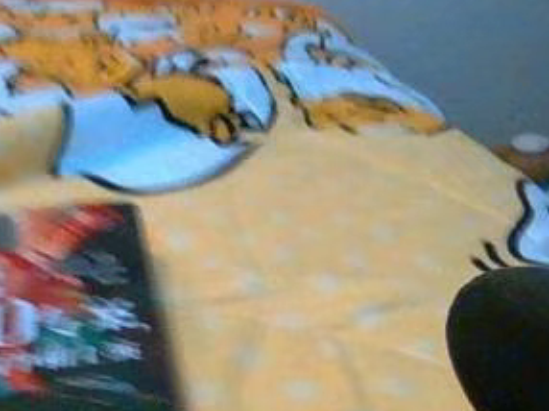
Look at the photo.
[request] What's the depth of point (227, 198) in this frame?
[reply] 42.1 centimetres
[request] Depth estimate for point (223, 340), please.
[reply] 28.0 centimetres
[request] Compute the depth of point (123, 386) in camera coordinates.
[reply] 24.2 centimetres
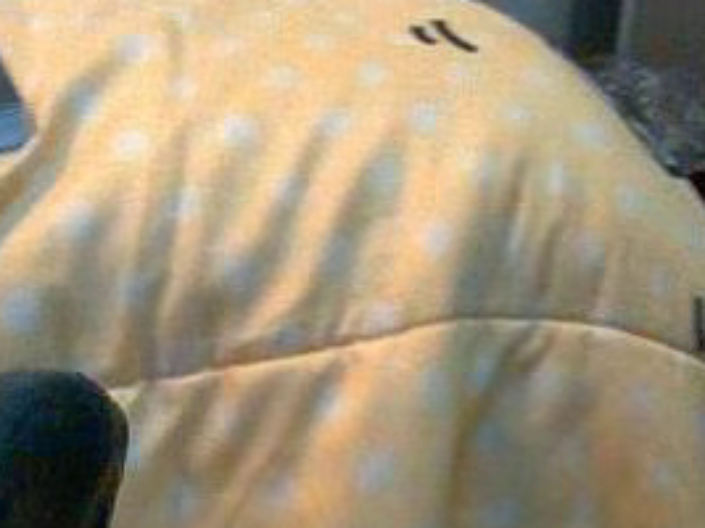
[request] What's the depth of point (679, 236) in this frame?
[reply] 38.3 centimetres
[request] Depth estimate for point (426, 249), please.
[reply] 32.9 centimetres
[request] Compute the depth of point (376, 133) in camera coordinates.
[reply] 34.6 centimetres
